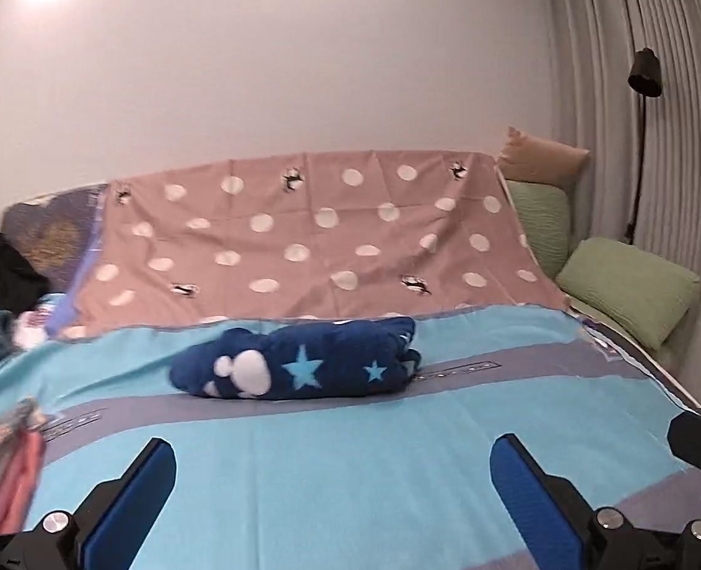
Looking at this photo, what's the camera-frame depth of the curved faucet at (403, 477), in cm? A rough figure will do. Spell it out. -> Curved faucet not found
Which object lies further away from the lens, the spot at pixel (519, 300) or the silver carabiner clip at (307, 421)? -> No silver carabiner clip in this image
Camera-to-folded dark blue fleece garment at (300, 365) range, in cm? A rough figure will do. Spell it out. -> Forty-seven centimetres
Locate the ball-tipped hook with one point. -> Not visible
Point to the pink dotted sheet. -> (314, 245)
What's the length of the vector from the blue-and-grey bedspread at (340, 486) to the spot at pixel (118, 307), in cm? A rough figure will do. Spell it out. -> Seventy-eight centimetres
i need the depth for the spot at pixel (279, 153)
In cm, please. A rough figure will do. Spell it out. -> One hundred twenty-eight centimetres
